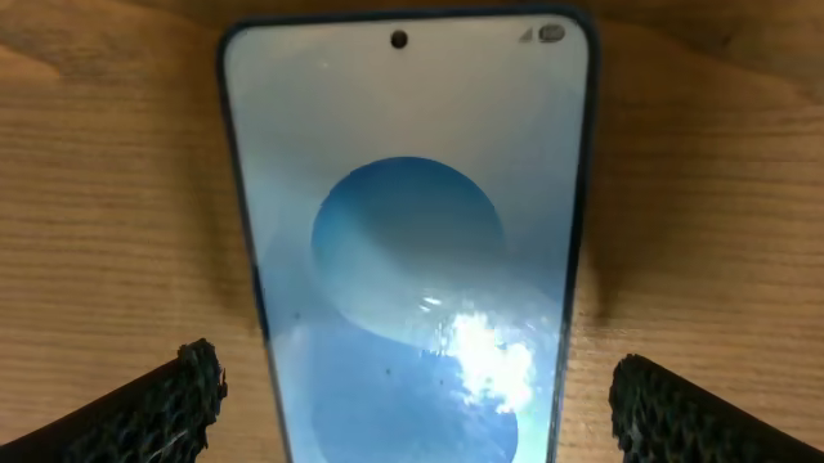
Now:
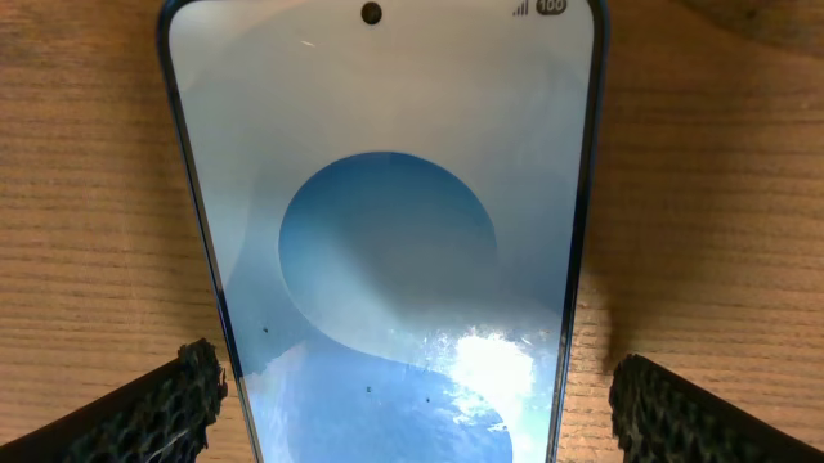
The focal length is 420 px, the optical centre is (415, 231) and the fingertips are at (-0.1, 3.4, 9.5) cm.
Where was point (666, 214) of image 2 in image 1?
[657, 214]
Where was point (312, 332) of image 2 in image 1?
[337, 316]
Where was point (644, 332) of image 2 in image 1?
[637, 322]
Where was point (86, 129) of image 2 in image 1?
[144, 137]
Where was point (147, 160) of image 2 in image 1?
[195, 164]
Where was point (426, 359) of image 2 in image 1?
[440, 343]
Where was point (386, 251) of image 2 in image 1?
[407, 244]
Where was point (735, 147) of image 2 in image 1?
[716, 155]
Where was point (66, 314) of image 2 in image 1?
[116, 302]
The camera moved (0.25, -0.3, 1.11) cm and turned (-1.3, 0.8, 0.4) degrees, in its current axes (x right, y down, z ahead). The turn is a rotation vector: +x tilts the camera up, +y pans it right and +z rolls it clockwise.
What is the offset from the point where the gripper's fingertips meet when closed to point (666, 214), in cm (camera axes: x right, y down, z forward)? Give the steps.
Same point in image 1: (657, 214)
Lens distortion: small
Without the rotation = (657, 214) rotated by (1.3, -0.8, -0.4) degrees = (649, 203)
Shift in x = 649 - 666 = -17 px
Pixels from centre = 649 - 415 = 234 px
Depth = (focal length * move right - pixels from centre * move ahead) / shift = (420 * 0.25 - 234 * 1.11) / (-17) = (105 - 259.74) / (-17) = -154.74 / (-17) = 9.1 cm
Right of the camera = (x - centre x) * depth / focal length = (666 - 415) * 9.1 / 420 = 5.4 cm
Down from the camera = (y - centre y) * depth / focal length = (214 - 231) * 9.1 / 420 = -0.4 cm
Offset = (right, down, depth) - fingertips = (5.4, -0.4, 9.1) - (-0.1, 3.4, 9.5) = (5.5, -3.8, -0.4) cm
Would closing now pinch that exact spot? no
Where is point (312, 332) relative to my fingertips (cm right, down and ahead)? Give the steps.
Same point in image 1: (337, 316)
Lens distortion: small
Without the rotation = (337, 316) rotated by (1.3, -0.8, -0.4) degrees = (332, 307)
Shift in y = 307 - 332 = -25 px
Pixels from centre = 307 - 231 = 76 px
Depth = (focal length * move down - pixels from centre * move ahead) / shift = (420 * (-0.3) - 76 * 1.11) / (-25) = (-126 - 84.36) / (-25) = -210.36 / (-25) = 8.4 cm
Right of the camera = (x - centre x) * depth / focal length = (312 - 415) * 8.4 / 420 = -2.1 cm
Down from the camera = (y - centre y) * depth / focal length = (332 - 231) * 8.4 / 420 = 2.0 cm
Offset = (right, down, depth) - fingertips = (-2.1, 2.0, 8.4) - (-0.1, 3.4, 9.5) = (-2.0, -1.4, -1.1) cm
Would closing now pinch that exact spot? maybe
